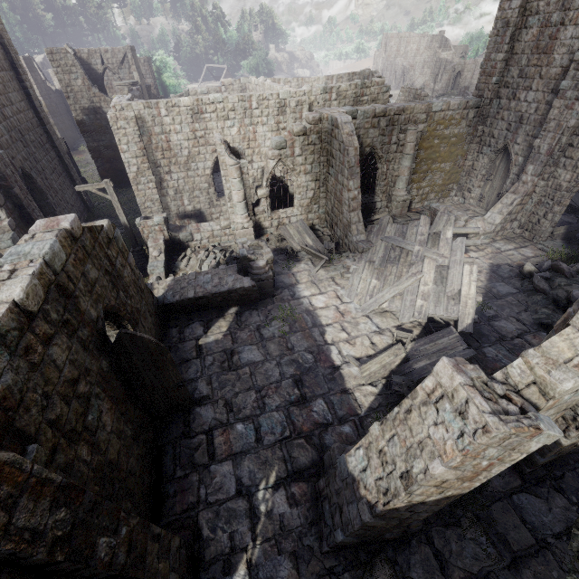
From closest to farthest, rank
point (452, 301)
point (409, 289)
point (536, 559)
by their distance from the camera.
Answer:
point (536, 559), point (452, 301), point (409, 289)

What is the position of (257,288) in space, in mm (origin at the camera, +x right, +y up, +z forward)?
(-1307, 55, 11781)

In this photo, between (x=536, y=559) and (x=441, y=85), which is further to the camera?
(x=441, y=85)

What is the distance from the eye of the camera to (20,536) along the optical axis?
9.30ft

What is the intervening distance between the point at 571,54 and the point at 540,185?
535 centimetres

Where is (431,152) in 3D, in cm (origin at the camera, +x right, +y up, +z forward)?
(857, 825, 1742)

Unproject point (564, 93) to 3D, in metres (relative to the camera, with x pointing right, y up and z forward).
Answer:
(12.18, 8.66, 12.80)

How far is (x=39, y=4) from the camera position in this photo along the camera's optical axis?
2458 inches

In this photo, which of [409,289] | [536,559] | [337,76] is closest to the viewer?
[536,559]

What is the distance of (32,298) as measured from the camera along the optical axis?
4.34 m

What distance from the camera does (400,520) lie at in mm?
5688

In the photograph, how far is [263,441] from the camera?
8.16 m

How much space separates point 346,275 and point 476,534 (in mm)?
9570

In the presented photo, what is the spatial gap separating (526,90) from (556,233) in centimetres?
756

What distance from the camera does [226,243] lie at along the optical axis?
16.8 metres

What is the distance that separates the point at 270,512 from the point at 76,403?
16.5ft

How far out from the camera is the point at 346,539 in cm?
587

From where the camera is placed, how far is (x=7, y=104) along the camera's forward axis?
1543cm

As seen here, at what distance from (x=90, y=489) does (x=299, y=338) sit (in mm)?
7386

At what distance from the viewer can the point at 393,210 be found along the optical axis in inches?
727

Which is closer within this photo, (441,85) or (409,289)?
(409,289)

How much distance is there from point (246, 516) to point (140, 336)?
4.92 meters

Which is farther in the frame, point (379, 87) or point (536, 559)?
point (379, 87)
